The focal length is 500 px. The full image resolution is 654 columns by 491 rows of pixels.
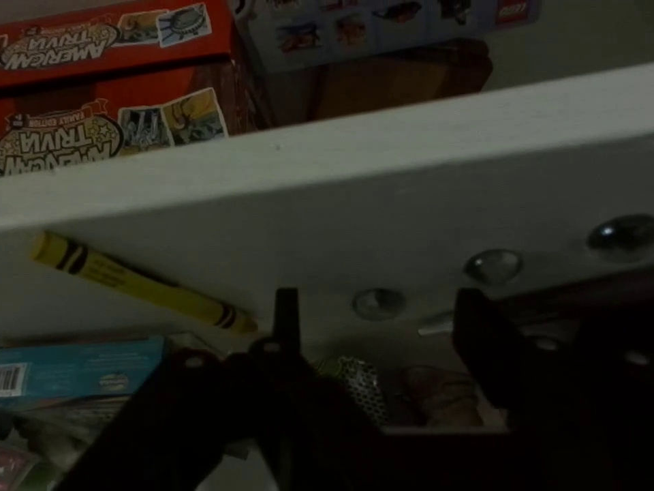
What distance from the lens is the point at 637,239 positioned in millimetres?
144

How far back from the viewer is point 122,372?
0.187 m

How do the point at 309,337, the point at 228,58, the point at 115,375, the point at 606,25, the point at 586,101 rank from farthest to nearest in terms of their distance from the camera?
the point at 606,25
the point at 228,58
the point at 309,337
the point at 115,375
the point at 586,101

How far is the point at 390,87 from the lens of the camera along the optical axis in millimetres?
416

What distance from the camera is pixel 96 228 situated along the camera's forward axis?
13.8 centimetres

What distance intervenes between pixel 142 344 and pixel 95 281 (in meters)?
0.053

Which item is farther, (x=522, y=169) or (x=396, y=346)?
(x=396, y=346)

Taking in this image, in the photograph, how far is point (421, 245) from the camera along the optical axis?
0.151 m

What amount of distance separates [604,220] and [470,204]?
0.039m

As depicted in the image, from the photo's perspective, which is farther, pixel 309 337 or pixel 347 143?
pixel 309 337

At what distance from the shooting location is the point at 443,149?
123 millimetres

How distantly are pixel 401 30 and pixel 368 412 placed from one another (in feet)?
0.848

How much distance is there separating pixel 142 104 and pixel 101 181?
229mm

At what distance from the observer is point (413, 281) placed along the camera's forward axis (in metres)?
0.172

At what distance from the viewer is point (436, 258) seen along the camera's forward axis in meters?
0.158

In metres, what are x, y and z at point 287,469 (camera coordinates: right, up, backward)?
(-0.008, -0.047, -0.105)

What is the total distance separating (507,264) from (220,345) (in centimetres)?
12.6

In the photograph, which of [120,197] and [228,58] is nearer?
[120,197]

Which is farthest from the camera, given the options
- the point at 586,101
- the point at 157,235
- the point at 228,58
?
the point at 228,58

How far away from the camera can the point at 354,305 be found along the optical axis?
0.186m

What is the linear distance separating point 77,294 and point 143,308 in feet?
0.078

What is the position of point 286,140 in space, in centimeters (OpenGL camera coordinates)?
(-1.1, 2.8, -13.3)

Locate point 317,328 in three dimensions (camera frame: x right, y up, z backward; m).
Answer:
(-0.004, -0.034, -0.207)
